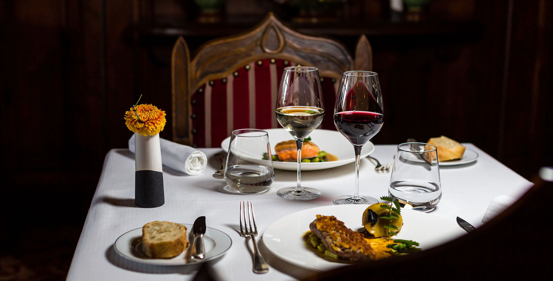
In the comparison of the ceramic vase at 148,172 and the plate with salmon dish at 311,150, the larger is the plate with salmon dish.
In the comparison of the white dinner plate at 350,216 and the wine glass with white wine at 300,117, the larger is the white dinner plate.
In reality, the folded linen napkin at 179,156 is 0.05 metres wide.
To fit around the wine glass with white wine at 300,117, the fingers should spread 0.07 metres.
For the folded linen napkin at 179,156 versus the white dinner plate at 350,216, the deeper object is the folded linen napkin.
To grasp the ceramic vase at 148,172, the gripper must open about 0.04 metres.
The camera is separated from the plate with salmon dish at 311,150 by 1.38 metres.
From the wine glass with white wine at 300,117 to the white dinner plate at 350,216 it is 0.20 metres.
